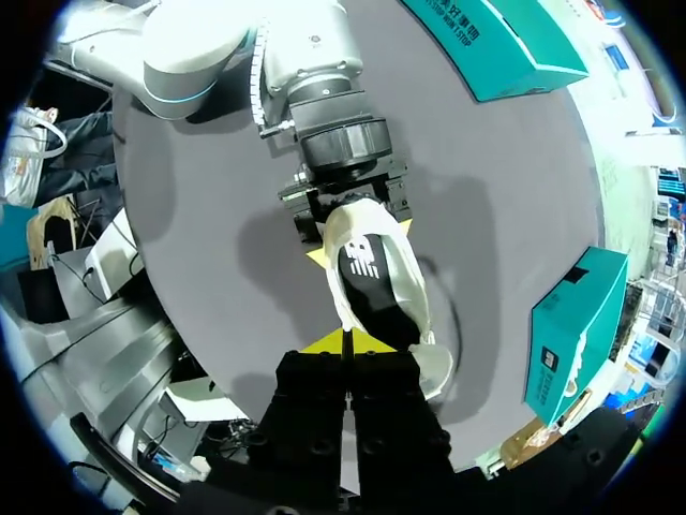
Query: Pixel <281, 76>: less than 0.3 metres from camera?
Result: yes
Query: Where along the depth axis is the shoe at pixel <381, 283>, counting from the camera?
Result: 0.262 metres
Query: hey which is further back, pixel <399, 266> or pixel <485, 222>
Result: pixel <485, 222>
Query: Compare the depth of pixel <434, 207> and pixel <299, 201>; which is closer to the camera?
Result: pixel <299, 201>
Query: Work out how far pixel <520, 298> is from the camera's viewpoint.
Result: 0.328 metres
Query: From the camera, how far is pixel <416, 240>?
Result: 0.297 metres
